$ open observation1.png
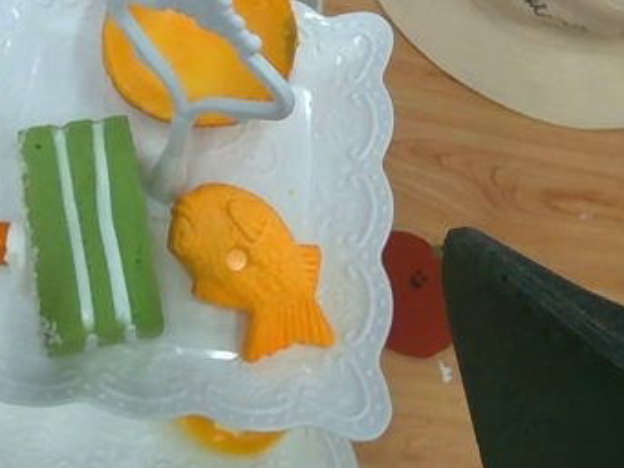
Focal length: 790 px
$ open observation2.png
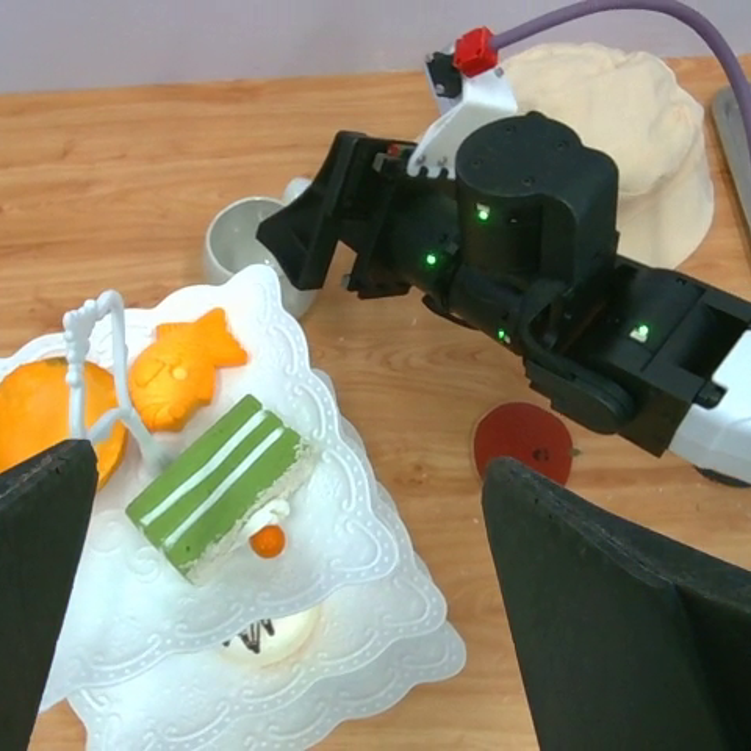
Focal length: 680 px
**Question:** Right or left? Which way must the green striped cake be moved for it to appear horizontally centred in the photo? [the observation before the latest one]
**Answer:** Right

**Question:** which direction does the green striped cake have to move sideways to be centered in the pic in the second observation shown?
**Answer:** Right

